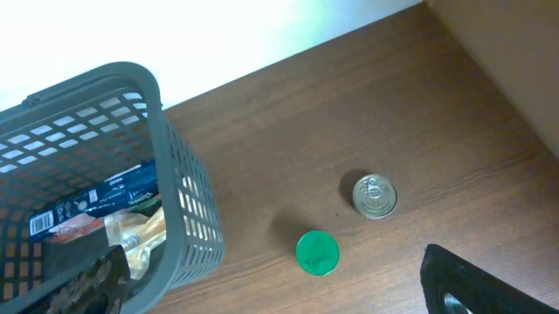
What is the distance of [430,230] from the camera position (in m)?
0.486

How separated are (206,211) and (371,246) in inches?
11.38

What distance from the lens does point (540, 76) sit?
47.1 centimetres

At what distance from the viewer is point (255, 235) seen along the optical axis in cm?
53.4

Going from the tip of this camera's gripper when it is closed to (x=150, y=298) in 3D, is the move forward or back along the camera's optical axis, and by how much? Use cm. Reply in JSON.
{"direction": "forward", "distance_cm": 15.9}

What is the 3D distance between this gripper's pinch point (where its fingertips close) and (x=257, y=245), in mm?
453

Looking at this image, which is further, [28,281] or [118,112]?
[28,281]

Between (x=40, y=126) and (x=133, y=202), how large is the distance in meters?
0.186

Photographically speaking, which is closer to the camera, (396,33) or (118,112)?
(118,112)

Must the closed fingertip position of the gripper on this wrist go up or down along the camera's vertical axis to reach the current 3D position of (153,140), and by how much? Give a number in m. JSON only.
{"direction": "up", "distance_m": 0.052}

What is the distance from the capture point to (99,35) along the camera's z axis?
0.463 m

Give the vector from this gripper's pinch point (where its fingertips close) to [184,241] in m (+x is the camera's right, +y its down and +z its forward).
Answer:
(-0.087, 0.046, 0.174)

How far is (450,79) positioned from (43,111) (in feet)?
2.334

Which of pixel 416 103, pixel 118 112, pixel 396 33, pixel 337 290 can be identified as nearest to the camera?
pixel 118 112

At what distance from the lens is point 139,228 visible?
51.3cm

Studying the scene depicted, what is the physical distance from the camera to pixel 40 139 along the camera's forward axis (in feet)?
1.389

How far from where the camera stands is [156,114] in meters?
0.330

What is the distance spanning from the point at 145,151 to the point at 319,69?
1.334ft

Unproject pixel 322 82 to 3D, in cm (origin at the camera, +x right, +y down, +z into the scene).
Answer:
(10.2, -16.3, 62.9)

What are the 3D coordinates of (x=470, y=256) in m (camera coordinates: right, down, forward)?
(0.319, 0.166, 0.462)

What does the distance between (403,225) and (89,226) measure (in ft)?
1.903

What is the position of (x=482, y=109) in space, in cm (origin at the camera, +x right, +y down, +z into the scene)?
(40.1, -9.1, 54.7)

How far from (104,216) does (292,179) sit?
0.361m

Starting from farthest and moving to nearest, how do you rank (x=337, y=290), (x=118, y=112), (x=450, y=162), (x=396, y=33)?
1. (x=396, y=33)
2. (x=450, y=162)
3. (x=337, y=290)
4. (x=118, y=112)

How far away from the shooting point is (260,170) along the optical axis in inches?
22.77

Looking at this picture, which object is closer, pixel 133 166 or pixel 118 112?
pixel 118 112

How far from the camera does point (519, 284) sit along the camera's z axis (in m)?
0.437
